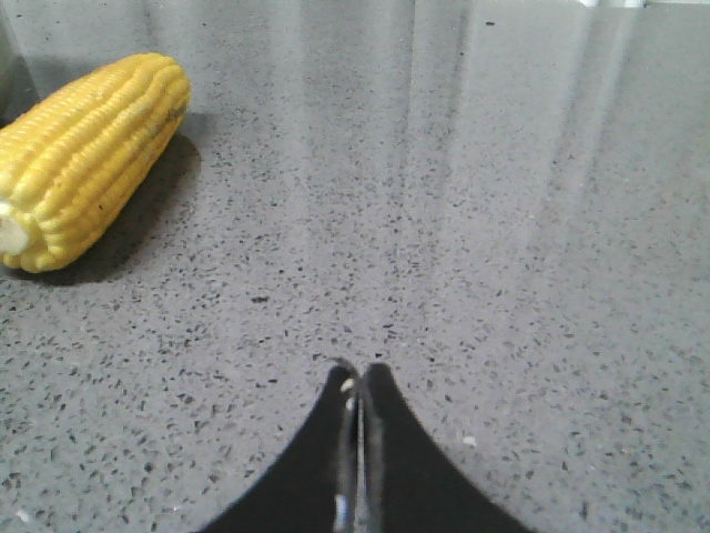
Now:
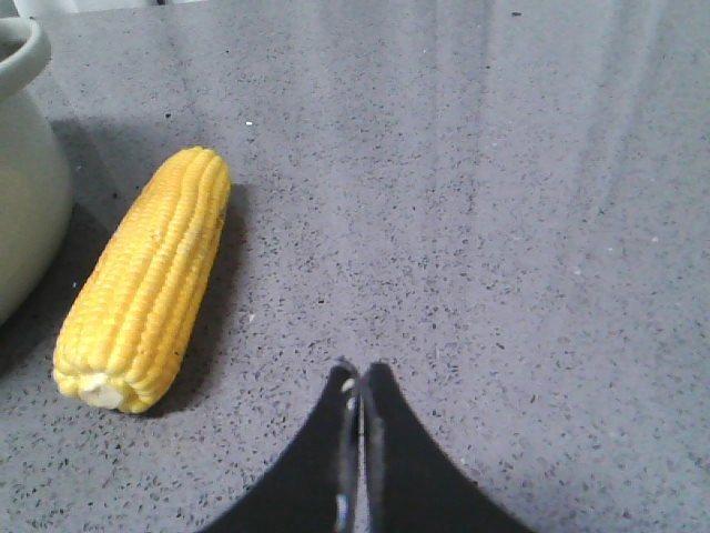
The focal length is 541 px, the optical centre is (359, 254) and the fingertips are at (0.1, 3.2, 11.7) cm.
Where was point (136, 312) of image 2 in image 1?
[60, 146]
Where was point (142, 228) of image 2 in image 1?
[83, 89]
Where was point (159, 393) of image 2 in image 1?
[72, 246]
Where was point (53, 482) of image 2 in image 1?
out of view
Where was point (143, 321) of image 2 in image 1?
[67, 157]
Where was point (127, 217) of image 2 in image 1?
[68, 84]
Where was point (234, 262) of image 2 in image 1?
[182, 168]
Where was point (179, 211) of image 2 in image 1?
[128, 86]
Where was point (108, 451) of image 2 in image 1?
[0, 312]
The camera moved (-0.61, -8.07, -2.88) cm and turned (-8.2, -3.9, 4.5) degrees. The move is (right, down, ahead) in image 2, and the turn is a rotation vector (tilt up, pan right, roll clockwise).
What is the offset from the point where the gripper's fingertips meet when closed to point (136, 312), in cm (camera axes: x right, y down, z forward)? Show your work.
Same point in image 1: (60, 146)
Lens distortion: small
With the camera's turn undone = (60, 146) rotated by (8.2, 3.9, -4.5) degrees = (86, 91)
Shift in y = 91 - 312 = -221 px
Pixels from centre = 91 - 254 = -163 px
Depth = (focal length × move down - pixels from centre × move ahead) / shift = (541 × (-8.07) - (-163) × (-2.88)) / (-221) = (-4365.87 - 469.44) / (-221) = -4835.31 / (-221) = 21.9 cm
Right of the camera = (x - centre x) × depth / focal length = (136 - 359) × 21.9 / 541 = -9.0 cm
Down from the camera = (y - centre y) × depth / focal length = (312 - 254) × 21.9 / 541 = 2.3 cm
From the fingertips = (right, down, depth) - fingertips = (-9.0, 2.3, 21.9) - (0.1, 3.2, 11.7) = (-9.1, -0.9, 10.2) cm
Is that point where the fingertips would close? no
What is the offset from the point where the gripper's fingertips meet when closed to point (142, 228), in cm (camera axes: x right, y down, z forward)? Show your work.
Same point in image 1: (83, 89)
Lens distortion: small
With the camera's turn undone = (83, 89) rotated by (8.2, 3.9, -4.5) degrees = (100, 29)
Shift in y = 29 - 228 = -199 px
Pixels from centre = 29 - 254 = -225 px
Depth = (focal length × move down - pixels from centre × move ahead) / shift = (541 × (-8.07) - (-225) × (-2.88)) / (-199) = (-4365.87 - 648) / (-199) = -5013.87 / (-199) = 25.2 cm
Right of the camera = (x - centre x) × depth / focal length = (142 - 359) × 25.2 / 541 = -10.1 cm
Down from the camera = (y - centre y) × depth / focal length = (228 - 254) × 25.2 / 541 = -1.2 cm
From the fingertips = (right, down, depth) - fingertips = (-10.1, -1.2, 25.2) - (0.1, 3.2, 11.7) = (-10.2, -4.4, 13.5) cm
Is that point where the fingertips would close? no
